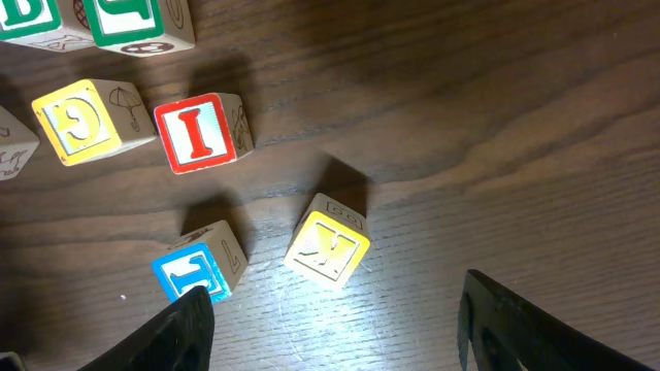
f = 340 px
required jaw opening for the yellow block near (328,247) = 3.1 cm.
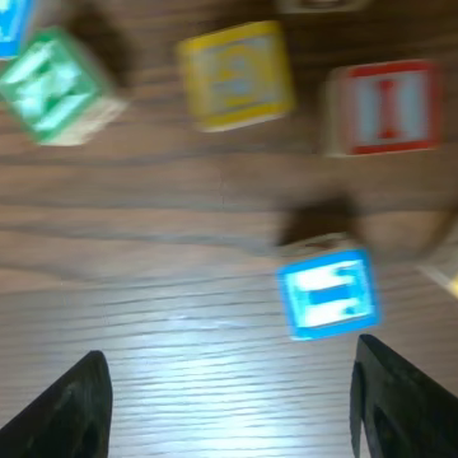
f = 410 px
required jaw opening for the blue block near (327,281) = 3.3 cm.
